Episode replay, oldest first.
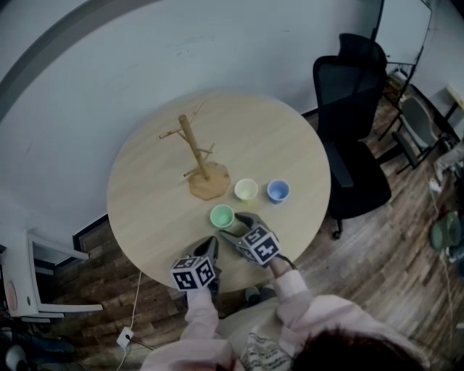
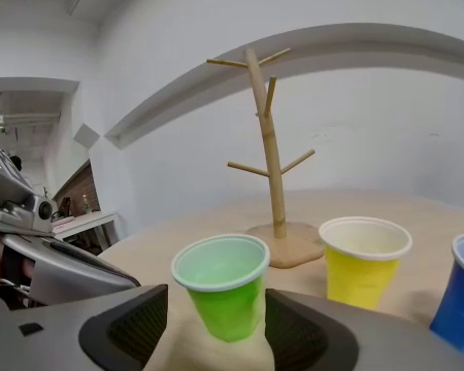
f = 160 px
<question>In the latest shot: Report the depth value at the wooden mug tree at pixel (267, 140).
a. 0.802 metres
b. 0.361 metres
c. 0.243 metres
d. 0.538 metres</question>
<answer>c.</answer>
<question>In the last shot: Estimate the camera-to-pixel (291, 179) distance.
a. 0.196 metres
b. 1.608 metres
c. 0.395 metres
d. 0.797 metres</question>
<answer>d.</answer>
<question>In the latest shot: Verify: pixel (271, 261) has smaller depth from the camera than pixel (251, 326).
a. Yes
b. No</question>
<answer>b.</answer>
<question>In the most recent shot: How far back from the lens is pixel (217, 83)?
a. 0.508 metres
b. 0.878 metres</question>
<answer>b.</answer>
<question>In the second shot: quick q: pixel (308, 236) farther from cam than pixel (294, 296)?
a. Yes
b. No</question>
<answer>a.</answer>
